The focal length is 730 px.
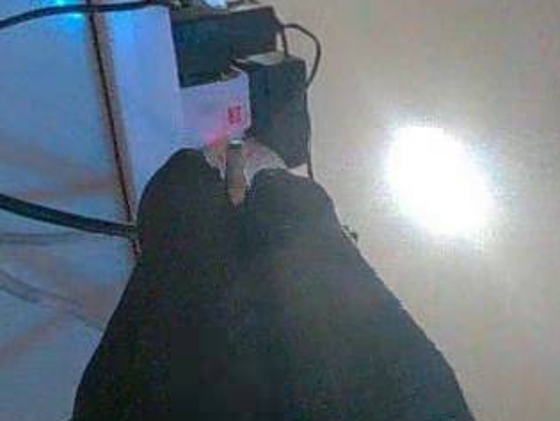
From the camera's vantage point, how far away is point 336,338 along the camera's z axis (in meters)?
0.067

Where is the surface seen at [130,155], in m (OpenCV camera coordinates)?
(-0.086, -0.031, 0.409)

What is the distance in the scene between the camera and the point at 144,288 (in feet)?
0.236

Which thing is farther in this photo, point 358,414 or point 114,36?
point 114,36

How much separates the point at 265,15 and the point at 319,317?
441 millimetres

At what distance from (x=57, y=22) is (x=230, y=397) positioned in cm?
34.6

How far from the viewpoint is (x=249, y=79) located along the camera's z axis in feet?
1.620

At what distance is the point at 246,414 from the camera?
0.208 ft

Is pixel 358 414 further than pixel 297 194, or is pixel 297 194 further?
pixel 297 194

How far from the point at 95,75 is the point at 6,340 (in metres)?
0.189

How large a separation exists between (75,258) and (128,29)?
0.506ft

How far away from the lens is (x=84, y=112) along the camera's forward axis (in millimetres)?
400

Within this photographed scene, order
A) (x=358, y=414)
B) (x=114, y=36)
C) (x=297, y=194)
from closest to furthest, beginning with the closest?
(x=358, y=414) < (x=297, y=194) < (x=114, y=36)

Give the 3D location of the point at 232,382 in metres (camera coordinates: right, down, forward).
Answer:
(-0.004, 0.015, 0.064)

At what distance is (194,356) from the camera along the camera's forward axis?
65 millimetres

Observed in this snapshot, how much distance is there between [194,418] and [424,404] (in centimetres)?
1.9

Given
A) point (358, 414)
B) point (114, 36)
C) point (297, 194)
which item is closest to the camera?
point (358, 414)

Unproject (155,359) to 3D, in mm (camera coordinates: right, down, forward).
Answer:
(-11, 13, 65)

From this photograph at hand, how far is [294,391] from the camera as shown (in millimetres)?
65

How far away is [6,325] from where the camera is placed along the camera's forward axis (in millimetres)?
452

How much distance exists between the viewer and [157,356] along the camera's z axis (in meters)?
0.065

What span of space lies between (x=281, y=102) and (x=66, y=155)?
0.170 meters
